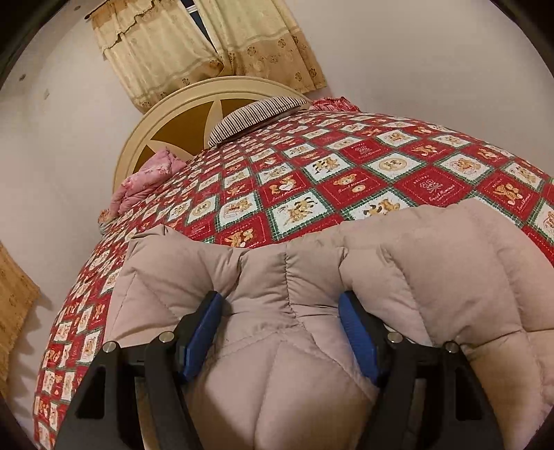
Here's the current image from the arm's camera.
Checking: how far is the spot at pixel <349, 64> from my camera right now?
(a) 1.285 m
(b) 2.358 m
Answer: (a) 1.285 m
closer one? the spot at pixel <269, 326> / the spot at pixel <420, 123>
(a) the spot at pixel <420, 123>
(b) the spot at pixel <269, 326>
Answer: (b) the spot at pixel <269, 326>
Tell me if the spot at pixel <310, 287> is farther away than the spot at pixel <403, 79>.
(a) No
(b) Yes
Answer: (a) No
How far off is the spot at pixel <164, 119> from whoever took this picture?
(a) 4.092 m
(b) 1.183 m
(c) 2.201 m
(d) 0.636 m
Answer: (b) 1.183 m
How distant is the spot at pixel <164, 119> from the spot at pixel <310, 287>?
(a) 2.975 m
(b) 1.599 m
Answer: (b) 1.599 m
Determine whether the spot at pixel <96, 248> is positioned at a distance of less than 0.4 m from the camera.
(a) Yes
(b) No
Answer: (b) No
